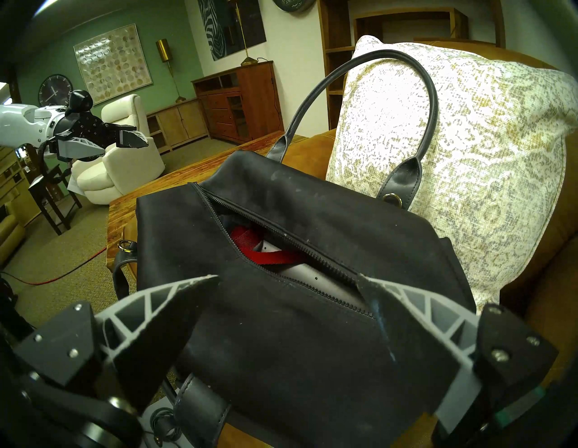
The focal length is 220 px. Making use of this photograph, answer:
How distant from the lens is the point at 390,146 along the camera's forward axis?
0.910 feet

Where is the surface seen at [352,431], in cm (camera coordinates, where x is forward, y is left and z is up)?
(10.4, -3.8, -12.2)

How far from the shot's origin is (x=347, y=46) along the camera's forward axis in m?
1.409

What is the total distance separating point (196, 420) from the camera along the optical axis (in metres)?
0.122

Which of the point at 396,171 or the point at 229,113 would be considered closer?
the point at 396,171

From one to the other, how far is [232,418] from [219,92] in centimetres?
332.4

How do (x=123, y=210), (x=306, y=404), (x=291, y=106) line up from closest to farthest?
(x=306, y=404)
(x=123, y=210)
(x=291, y=106)

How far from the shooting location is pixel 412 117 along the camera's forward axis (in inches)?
10.02

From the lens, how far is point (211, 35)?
2.872 m

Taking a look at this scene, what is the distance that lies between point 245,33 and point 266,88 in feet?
2.585

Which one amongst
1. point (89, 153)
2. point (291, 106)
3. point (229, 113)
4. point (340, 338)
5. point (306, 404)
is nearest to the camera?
point (306, 404)

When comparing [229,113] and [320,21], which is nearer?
[320,21]

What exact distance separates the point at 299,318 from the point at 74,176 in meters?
3.202

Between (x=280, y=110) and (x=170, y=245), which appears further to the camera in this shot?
(x=280, y=110)

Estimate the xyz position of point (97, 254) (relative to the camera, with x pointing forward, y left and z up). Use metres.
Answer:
(1.631, 1.582, -0.293)

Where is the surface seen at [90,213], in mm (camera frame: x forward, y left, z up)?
(2362, 2388, 70)

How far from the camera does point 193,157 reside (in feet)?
10.203

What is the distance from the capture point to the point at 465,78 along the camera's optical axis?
0.689ft

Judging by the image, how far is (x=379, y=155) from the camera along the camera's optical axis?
0.294 m

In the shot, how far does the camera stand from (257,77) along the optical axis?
7.450ft

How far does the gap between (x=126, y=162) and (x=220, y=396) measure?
2602 mm

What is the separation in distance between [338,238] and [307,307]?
2.40 inches

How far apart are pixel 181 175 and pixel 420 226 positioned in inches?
48.92
